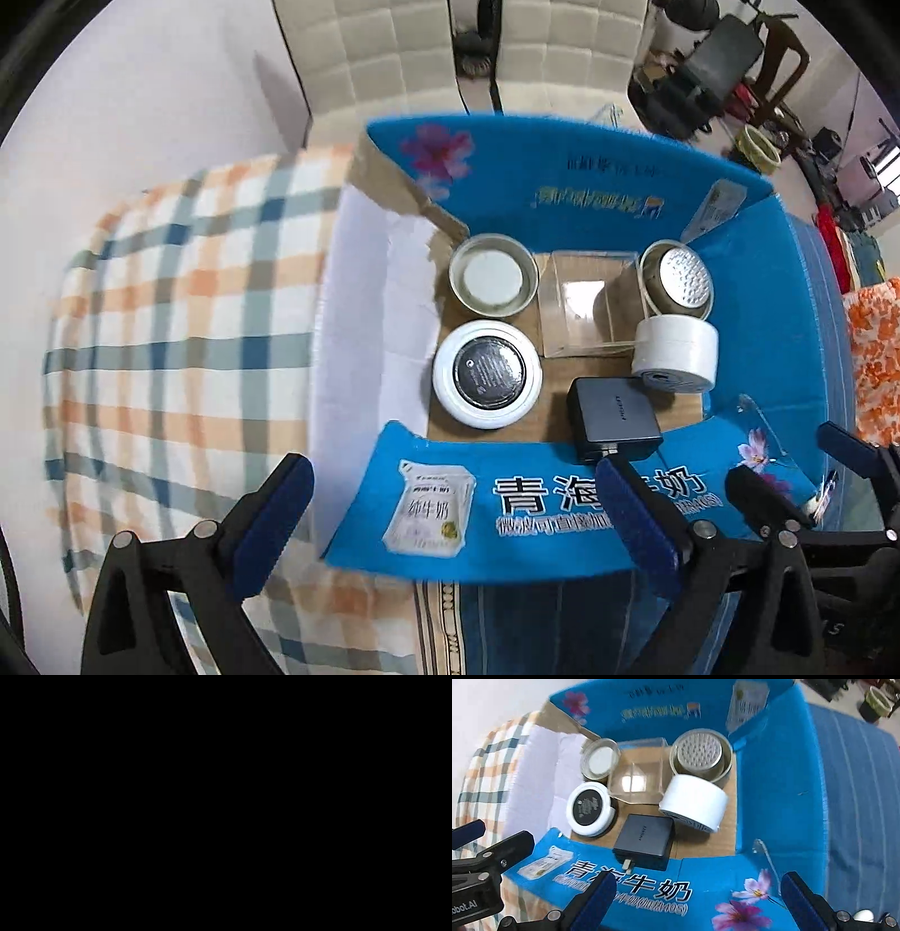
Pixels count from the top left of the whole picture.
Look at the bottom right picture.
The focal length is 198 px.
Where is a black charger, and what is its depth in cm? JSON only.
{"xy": [645, 841], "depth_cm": 18.5}
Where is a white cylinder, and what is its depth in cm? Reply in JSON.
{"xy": [695, 803], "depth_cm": 16.2}
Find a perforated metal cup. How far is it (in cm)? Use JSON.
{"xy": [701, 757], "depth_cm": 17.6}
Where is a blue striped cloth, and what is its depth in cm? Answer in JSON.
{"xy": [860, 807], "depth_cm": 21.7}
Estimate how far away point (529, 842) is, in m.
0.10
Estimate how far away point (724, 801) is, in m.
0.17
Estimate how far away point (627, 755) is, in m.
0.25
